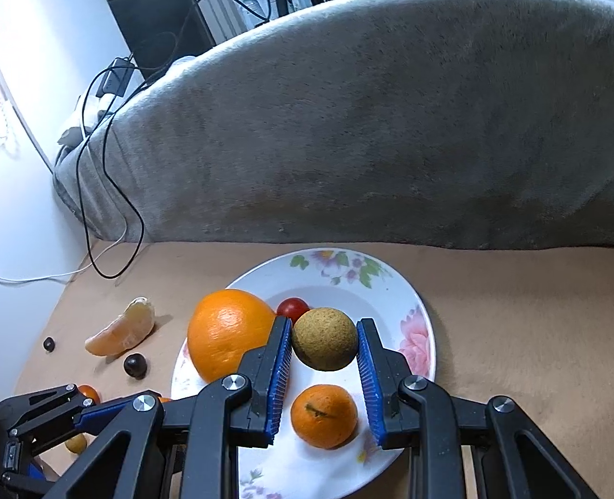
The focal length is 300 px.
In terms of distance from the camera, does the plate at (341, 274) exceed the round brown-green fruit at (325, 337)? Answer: yes
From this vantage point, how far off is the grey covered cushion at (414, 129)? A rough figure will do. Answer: 0.16 m
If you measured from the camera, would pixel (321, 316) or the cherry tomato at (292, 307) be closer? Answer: pixel (321, 316)
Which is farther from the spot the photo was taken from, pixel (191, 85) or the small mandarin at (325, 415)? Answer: pixel (191, 85)
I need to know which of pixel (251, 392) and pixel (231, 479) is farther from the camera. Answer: pixel (251, 392)
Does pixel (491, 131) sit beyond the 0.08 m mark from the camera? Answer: yes
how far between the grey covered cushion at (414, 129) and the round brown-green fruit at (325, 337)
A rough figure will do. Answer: 0.13 m
